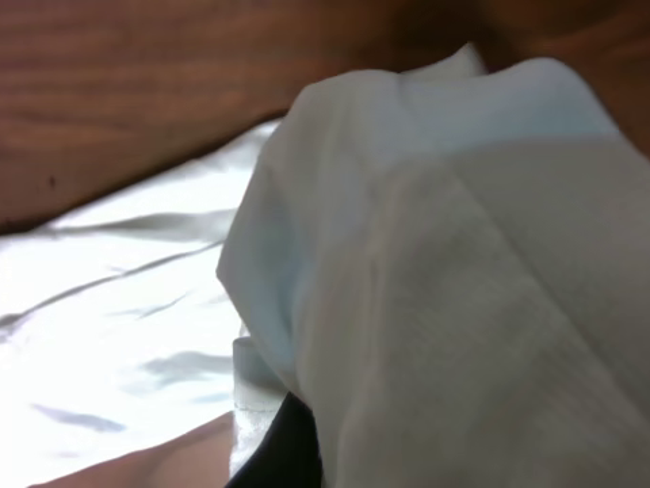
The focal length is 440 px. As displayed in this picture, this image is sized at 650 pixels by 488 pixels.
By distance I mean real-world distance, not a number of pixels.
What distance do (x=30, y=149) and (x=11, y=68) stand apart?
4.2cm

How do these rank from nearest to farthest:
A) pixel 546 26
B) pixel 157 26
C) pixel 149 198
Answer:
pixel 546 26, pixel 157 26, pixel 149 198

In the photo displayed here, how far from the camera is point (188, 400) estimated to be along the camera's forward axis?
25.8 cm

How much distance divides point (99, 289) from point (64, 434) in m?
0.108

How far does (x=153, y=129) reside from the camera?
0.795 feet

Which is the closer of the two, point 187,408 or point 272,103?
point 272,103

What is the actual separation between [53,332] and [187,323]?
0.263 ft

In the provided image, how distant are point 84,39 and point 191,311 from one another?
0.153m

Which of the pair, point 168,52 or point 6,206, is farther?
point 6,206

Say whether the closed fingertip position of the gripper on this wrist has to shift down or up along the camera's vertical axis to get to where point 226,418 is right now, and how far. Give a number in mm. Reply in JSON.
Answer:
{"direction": "down", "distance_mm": 75}

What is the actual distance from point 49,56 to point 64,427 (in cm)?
22.0

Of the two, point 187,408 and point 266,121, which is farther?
point 187,408

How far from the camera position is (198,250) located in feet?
0.816

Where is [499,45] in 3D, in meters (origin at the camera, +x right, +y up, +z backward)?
(0.087, 0.099, -0.212)

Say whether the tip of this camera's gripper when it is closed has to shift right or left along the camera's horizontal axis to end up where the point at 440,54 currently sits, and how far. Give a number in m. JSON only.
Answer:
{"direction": "right", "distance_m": 0.052}

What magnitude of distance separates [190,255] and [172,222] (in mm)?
21

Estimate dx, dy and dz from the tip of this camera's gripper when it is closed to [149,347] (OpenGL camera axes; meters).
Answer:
(-0.103, -0.023, -0.155)

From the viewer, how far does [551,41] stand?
0.208 metres

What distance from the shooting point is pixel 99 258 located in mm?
255

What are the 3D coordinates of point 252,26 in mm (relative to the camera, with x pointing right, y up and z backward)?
(-36, 110, -224)

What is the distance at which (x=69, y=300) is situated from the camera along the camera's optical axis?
255 mm

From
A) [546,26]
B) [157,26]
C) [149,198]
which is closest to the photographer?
[546,26]

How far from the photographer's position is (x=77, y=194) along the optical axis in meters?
0.256

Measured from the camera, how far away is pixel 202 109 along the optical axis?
0.237 meters

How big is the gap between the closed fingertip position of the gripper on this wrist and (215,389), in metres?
0.176

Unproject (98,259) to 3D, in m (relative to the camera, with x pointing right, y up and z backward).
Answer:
(-0.127, -0.009, -0.255)

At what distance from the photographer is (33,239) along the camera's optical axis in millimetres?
260
